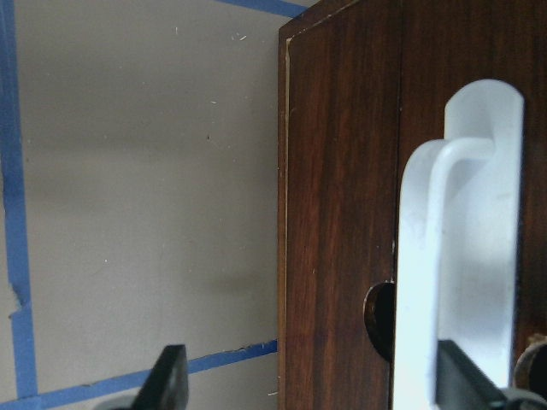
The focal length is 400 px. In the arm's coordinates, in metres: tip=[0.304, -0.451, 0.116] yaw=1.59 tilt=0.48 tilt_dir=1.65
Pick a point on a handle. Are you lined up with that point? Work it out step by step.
Handle: at (458, 209)
Going straight down, the gripper lands at: (211, 283)
Offset right in the image ~ 0.043 m
Offset up in the image ~ 0.057 m
Image right, in the arm's axes = (cos(yaw), sin(yaw)) = (cos(1.59), sin(1.59)) = (-0.019, 1.000)
Image up, in the arm's axes = (-sin(yaw), cos(yaw)) = (-1.000, -0.019)
Move = offset right * image right + offset up * image up = 0.043 * (-0.019, 1.000) + 0.057 * (-1.000, -0.019) = (-0.058, 0.042) m
Target = tip + move = (0.304, -0.451) + (-0.058, 0.042) = (0.246, -0.409) m
Distance to move = sqrt((-0.058)**2 + 0.042**2) = 0.072 m
Lined up (within 0.02 m)? 0.072 >= 0.02, so no
